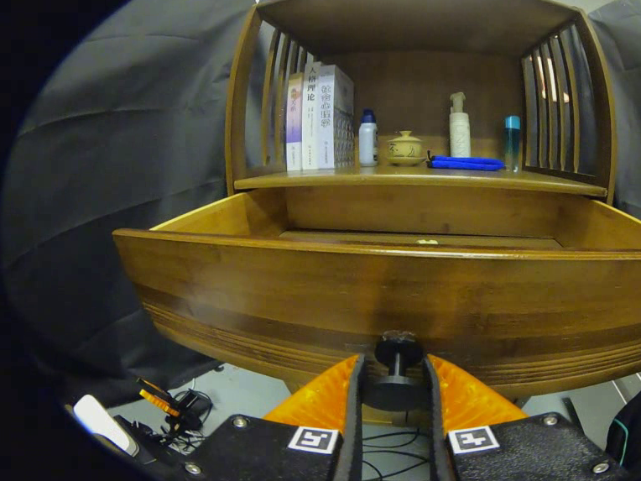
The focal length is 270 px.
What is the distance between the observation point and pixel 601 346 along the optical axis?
9.1cm

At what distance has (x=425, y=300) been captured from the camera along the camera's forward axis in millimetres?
123

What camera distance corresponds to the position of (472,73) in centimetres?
47.6

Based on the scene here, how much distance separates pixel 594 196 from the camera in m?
0.227

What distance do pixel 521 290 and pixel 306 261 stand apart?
4.28 inches

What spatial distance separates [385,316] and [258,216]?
0.332 meters

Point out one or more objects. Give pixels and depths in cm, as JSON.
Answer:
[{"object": "drawer", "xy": [421, 302], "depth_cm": 12.4}, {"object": "blue cloth", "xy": [467, 163], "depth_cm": 43.0}, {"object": "desk", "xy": [421, 178], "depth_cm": 29.8}]

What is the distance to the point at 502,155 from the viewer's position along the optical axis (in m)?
0.529

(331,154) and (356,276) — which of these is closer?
(356,276)

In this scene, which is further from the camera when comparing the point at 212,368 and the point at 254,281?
the point at 212,368

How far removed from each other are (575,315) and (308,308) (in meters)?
0.152

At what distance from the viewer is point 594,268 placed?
0.085 m

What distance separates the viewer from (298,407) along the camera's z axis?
8.9 centimetres

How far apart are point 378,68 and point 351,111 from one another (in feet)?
0.504

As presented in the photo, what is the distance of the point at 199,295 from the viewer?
0.586ft

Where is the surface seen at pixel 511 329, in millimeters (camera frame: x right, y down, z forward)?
(97, 55, 112)

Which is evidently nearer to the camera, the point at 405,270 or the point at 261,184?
the point at 405,270

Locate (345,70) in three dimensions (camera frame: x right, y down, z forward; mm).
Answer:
(29, -497, 578)
